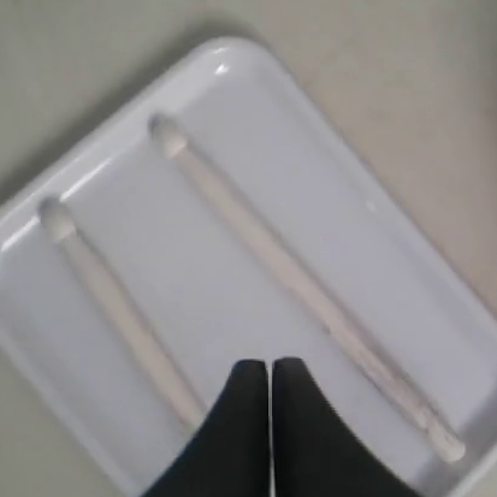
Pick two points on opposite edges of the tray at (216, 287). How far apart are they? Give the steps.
Actual span ≈ 20.5 cm
Edge pixels: (93, 457), (394, 203)
Span in the image = √((394 - 93)² + (457 - 203)²) = 394 px
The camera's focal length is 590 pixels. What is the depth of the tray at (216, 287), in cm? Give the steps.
Distance from the camera = focal length · actual span / span in the image = 590 · 20.5 / 394 = 30.7 cm
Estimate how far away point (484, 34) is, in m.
0.340
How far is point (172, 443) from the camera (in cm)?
30.2
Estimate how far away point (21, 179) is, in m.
0.308
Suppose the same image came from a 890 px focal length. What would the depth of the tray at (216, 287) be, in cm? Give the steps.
Distance from the camera = focal length · actual span / span in the image = 890 · 20.5 / 394 = 46.3 cm
